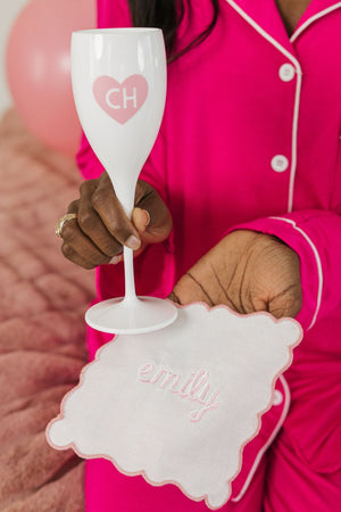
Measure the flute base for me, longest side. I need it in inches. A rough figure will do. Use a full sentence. In the real world, the longest dimension of the flute base is about 3 inches.
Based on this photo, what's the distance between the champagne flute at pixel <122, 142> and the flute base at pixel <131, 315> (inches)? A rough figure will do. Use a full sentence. The champagne flute at pixel <122, 142> and the flute base at pixel <131, 315> are 5 inches apart.
